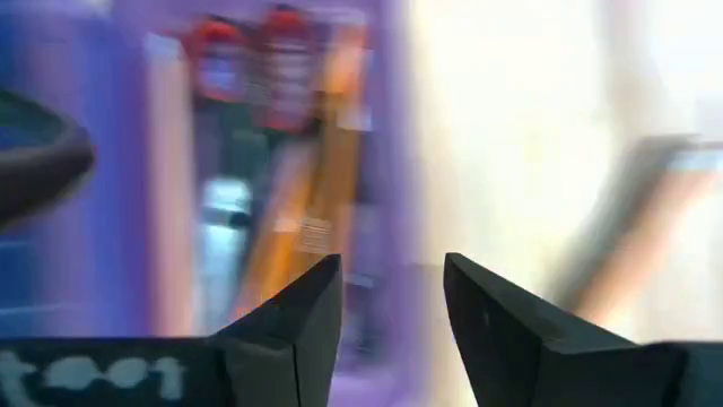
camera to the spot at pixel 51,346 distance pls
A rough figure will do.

0.04 m

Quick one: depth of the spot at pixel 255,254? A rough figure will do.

0.19 m

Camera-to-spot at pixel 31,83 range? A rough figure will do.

0.19 m

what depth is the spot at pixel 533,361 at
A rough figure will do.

0.06 m

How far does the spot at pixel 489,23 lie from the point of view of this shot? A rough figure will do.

0.21 m

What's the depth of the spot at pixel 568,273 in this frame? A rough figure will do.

0.20 m

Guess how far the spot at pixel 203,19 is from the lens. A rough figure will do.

0.19 m

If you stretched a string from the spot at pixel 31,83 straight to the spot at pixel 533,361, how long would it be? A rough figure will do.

0.26 m

